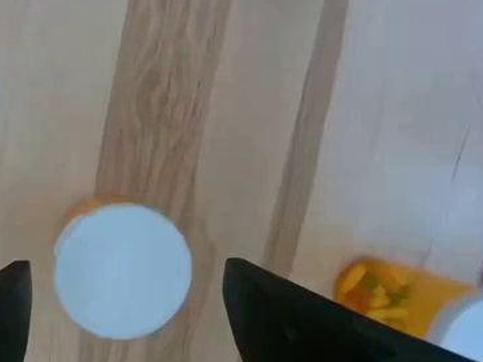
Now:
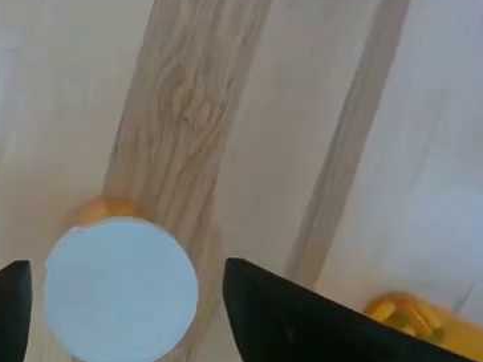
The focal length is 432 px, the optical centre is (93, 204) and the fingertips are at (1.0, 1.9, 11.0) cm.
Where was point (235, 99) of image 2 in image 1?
[205, 97]
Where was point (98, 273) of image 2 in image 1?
[105, 252]
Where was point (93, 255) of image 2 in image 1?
[99, 236]
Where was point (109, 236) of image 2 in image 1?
[110, 221]
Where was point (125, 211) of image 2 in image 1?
[120, 200]
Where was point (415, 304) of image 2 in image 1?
[384, 266]
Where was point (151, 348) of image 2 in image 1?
[152, 320]
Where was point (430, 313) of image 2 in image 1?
[397, 273]
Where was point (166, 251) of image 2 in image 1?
[160, 232]
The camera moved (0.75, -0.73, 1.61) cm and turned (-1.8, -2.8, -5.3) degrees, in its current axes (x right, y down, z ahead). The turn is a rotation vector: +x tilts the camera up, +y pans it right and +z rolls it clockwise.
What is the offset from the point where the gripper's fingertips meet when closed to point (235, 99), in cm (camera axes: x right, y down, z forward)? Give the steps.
In image 1: (205, 97)
Lens distortion: small
Without the rotation = (205, 97) rotated by (1.8, 2.8, 5.3) degrees = (239, 93)
Disparity in y = 93 - 99 = -6 px, too small to triangulate
Depth ≈ 18.5 cm
Right of the camera = (x - centre x) * depth / focal length = (235 - 93) * 18.5 / 432 = 6.1 cm
Down from the camera = (y - centre y) * depth / focal length = (99 - 204) * 18.5 / 432 = -4.5 cm
Offset = (right, down, depth) - fingertips = (6.1, -4.5, 18.5) - (1.0, 1.9, 11.0) = (5.1, -6.4, 7.5) cm
Between the fingers? no
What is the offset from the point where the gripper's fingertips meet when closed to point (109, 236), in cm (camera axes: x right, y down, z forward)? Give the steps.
In image 1: (110, 221)
Lens distortion: small
Without the rotation = (110, 221) rotated by (1.8, 2.8, 5.3) degrees = (130, 210)
Disparity in y = 210 - 236 = -26 px
Pixels from centre = 210 - 204 = 6 px
Depth = (focal length * move down - pixels from centre * move ahead) / disparity = (432 * (-0.73) - 6 * 1.61) / (-26) = (-315.36 - 9.66) / (-26) = -325.02 / (-26) = 12.5 cm
Right of the camera = (x - centre x) * depth / focal length = (109 - 93) * 12.5 / 432 = 0.5 cm
Down from the camera = (y - centre y) * depth / focal length = (236 - 204) * 12.5 / 432 = 0.9 cm
Offset = (right, down, depth) - fingertips = (0.5, 0.9, 12.5) - (1.0, 1.9, 11.0) = (-0.5, -1.0, 1.5) cm
Between the fingers? no
